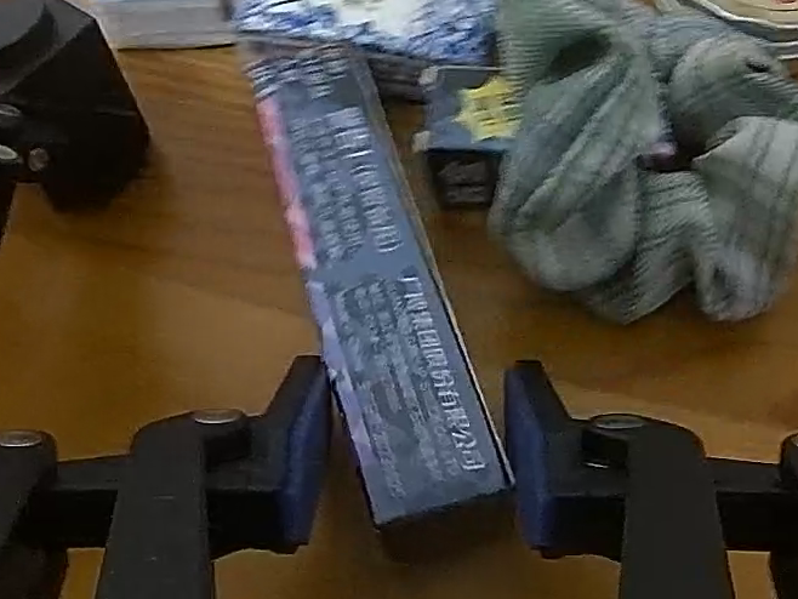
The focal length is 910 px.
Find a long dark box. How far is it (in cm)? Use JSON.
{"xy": [398, 363], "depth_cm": 14.0}
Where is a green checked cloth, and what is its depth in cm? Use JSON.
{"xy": [667, 155], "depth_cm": 16.1}
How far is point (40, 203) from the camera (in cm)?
21.7
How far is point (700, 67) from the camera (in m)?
0.160
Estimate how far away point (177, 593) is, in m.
0.064
